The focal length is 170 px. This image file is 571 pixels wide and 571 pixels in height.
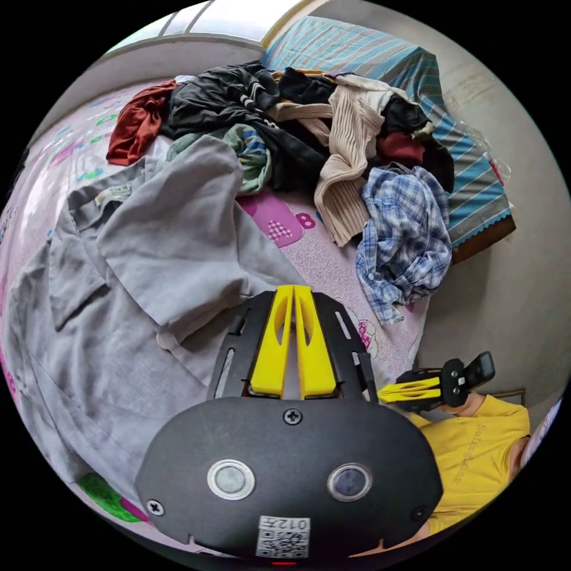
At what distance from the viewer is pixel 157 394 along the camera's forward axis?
139mm

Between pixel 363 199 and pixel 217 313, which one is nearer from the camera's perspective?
pixel 217 313

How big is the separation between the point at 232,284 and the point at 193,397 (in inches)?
5.84

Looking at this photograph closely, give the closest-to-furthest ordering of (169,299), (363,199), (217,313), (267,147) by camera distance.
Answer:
1. (169,299)
2. (217,313)
3. (267,147)
4. (363,199)

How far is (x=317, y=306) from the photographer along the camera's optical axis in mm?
103

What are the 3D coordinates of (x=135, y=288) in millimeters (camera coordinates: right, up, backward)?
(-186, 2, -157)

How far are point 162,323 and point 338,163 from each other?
1.791 ft

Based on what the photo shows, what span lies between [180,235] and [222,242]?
2.45 inches

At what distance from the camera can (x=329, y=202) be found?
1.253ft

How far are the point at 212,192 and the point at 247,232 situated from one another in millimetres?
83

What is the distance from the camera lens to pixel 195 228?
8.14 inches

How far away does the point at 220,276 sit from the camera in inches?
7.69

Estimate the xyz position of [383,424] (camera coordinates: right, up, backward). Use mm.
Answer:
(34, -47, -41)

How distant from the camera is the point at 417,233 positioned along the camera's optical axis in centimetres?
37.5

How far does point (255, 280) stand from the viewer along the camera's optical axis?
211mm

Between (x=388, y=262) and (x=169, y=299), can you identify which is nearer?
(x=169, y=299)

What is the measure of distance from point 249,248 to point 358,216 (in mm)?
326

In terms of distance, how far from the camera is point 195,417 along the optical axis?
0.044 m

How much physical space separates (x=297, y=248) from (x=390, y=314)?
0.270 meters

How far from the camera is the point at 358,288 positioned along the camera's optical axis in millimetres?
387

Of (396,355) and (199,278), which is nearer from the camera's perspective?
(199,278)

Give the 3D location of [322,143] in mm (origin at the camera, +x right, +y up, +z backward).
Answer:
(131, 537, -468)

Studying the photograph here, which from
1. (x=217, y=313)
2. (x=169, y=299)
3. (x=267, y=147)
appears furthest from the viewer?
(x=267, y=147)
